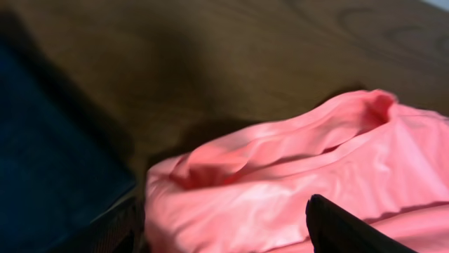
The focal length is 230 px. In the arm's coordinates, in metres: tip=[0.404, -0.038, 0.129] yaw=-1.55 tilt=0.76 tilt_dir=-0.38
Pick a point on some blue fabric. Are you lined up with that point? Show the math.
Blue fabric: pixel (64, 180)
Spot straight below the gripper: (178, 192)
Gap right in the image ≈ -0.081 m
Gap up in the image ≈ 0.011 m
Image right, in the arm's axes = (cos(yaw), sin(yaw)) = (cos(-1.55), sin(-1.55)) = (0.021, -1.000)
Image up, in the arm's axes = (-sin(yaw), cos(yaw)) = (1.000, 0.021)
Move = gap right × image right + gap up × image up = -0.081 × (0.021, -1.000) + 0.011 × (1.000, 0.021) = (0.009, 0.081) m
Goal = tip + move = (0.404, -0.038) + (0.009, 0.081) = (0.413, 0.043) m
Length of the move = √(0.009² + 0.081²) = 0.081 m
Lined up (within 0.02 m)? 0.081 ≥ 0.02, so no
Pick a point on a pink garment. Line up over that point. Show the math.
Pink garment: pixel (358, 152)
Spot straight below the gripper: (178, 192)
Gap right in the image ≈ 0.244 m
Gap up in the image ≈ 0.050 m
Image right, in the arm's axes = (cos(yaw), sin(yaw)) = (cos(-1.55), sin(-1.55)) = (0.021, -1.000)
Image up, in the arm's axes = (-sin(yaw), cos(yaw)) = (1.000, 0.021)
Move = gap right × image right + gap up × image up = 0.244 × (0.021, -1.000) + 0.050 × (1.000, 0.021) = (0.055, -0.243) m
Goal = tip + move = (0.404, -0.038) + (0.055, -0.243) = (0.459, -0.281) m
Length of the move = √(0.055² + (-0.243)²) = 0.249 m
Lined up already (within 0.02 m)? 0.249 ≥ 0.02, so no
